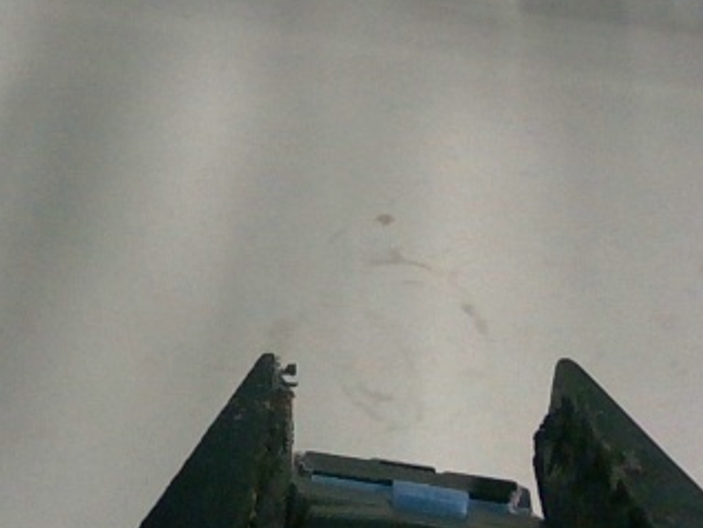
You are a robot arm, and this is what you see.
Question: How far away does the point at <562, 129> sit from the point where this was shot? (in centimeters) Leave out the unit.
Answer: 38.4

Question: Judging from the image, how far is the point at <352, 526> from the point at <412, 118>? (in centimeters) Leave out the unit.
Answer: 30.2

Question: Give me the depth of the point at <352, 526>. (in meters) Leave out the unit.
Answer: 0.090

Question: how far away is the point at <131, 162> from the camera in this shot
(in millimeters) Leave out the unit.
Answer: 351

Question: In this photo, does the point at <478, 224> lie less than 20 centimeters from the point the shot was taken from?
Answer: no

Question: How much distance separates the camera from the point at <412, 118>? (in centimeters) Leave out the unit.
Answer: 37.8

